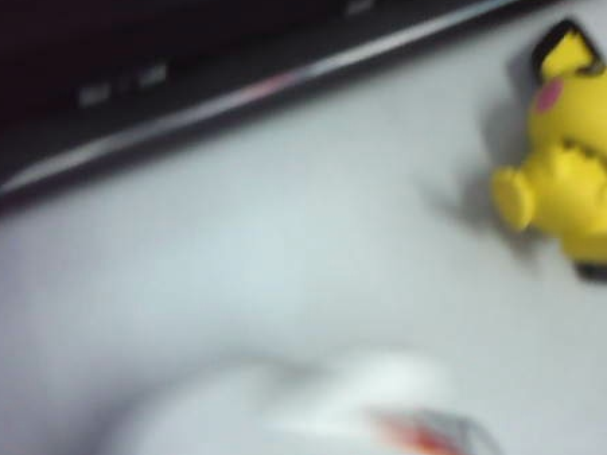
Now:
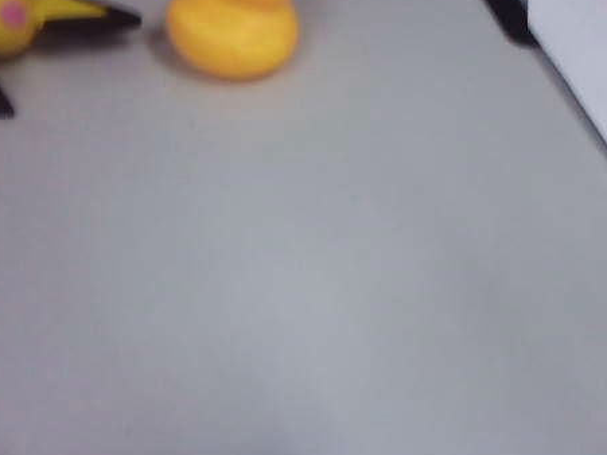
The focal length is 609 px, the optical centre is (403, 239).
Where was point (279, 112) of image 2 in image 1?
out of view
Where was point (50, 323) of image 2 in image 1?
out of view
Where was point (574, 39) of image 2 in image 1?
out of view
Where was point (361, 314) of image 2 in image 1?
out of view
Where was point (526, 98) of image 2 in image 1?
out of view
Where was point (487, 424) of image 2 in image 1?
out of view
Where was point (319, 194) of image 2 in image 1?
out of view
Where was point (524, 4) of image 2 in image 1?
out of view
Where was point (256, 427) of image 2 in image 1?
out of view
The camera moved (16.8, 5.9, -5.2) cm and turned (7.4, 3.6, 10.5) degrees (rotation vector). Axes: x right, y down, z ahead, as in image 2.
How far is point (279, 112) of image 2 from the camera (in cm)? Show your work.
In image 1: out of view, so can't triangulate
Estimated depth ≈ 22.2 cm
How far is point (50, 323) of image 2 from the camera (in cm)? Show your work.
In image 1: out of view, so can't triangulate
Estimated depth ≈ 16.5 cm
